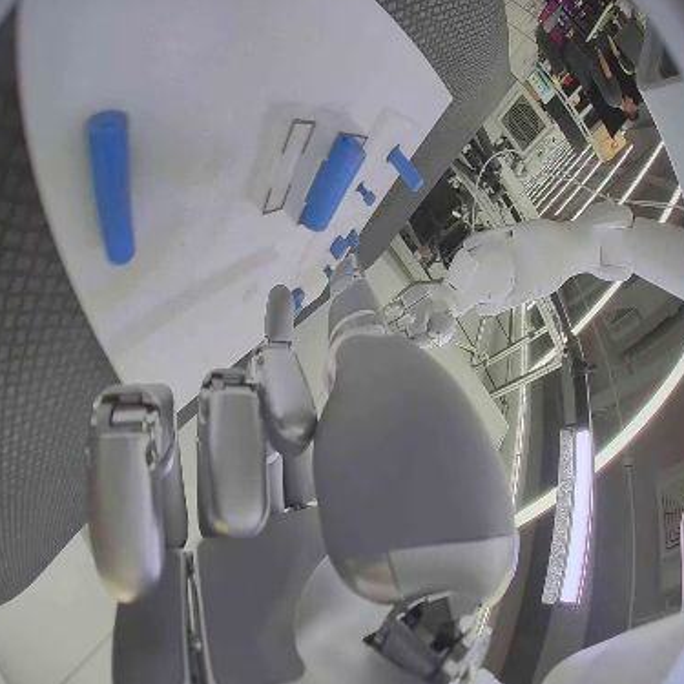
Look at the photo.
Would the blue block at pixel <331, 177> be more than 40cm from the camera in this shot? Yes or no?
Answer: no
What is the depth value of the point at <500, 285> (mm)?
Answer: 372mm, roughly.
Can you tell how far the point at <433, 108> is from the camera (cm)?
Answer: Approximately 23.7cm.
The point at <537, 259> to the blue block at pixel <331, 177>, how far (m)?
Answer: About 0.384m.
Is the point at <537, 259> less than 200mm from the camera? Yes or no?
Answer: no
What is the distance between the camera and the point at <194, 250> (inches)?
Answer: I'd estimate 5.3in.
